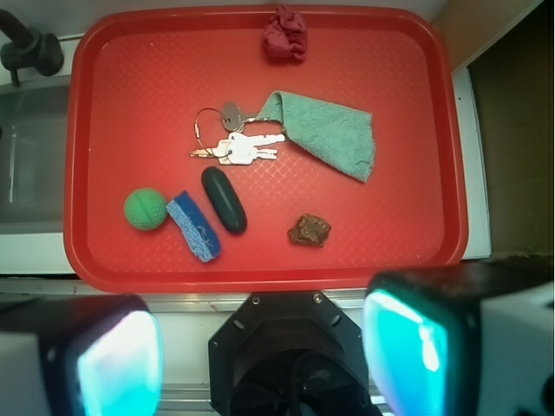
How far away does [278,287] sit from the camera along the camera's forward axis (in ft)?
0.90

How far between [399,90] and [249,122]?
169mm

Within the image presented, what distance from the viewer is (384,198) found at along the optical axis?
29.6 centimetres

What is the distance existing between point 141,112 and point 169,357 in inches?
10.04

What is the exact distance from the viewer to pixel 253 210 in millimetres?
292

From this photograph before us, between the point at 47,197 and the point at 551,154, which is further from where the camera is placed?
the point at 47,197

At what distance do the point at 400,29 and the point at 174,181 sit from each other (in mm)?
305

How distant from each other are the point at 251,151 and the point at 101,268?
7.61 inches

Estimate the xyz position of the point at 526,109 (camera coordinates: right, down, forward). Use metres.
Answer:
(0.253, -0.099, 0.248)

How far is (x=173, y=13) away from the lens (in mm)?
295

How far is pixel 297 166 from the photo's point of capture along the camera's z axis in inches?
11.67

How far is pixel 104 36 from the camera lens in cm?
29.9

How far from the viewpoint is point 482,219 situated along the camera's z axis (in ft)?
0.98

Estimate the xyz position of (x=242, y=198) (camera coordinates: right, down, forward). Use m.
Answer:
(-0.022, -0.013, 0.292)

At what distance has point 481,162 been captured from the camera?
0.30 m

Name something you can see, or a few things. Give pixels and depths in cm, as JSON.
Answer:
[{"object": "red cloth wad", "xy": [285, 35], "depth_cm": 29.1}, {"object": "ball", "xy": [145, 209], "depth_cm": 25.1}, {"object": "dark teal pebble", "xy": [224, 199], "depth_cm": 27.1}, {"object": "teal cloth", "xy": [334, 132], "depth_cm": 29.2}, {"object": "sponge", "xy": [194, 226], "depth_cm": 26.2}, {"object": "tray", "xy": [389, 104], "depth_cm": 30.5}]

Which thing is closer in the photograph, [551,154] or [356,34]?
[551,154]
